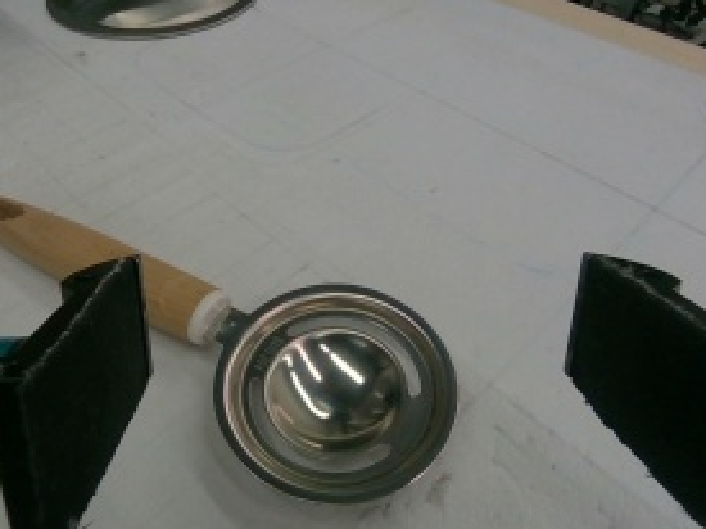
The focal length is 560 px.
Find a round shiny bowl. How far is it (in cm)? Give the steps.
Pixel: (335, 373)
Endpoints: (216, 394), (455, 394)
Apparent size = 455 - 216 = 239 px
Physical size ≈ 7.1 cm
Distance from the camera = focal length * physical size / apparent size = 560 * 7.1 / 239 = 16.6 cm
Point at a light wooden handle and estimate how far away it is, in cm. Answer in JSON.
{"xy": [50, 240], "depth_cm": 20.2}
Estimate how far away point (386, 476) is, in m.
0.153
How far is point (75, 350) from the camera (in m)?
0.075
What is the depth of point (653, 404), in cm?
8.1
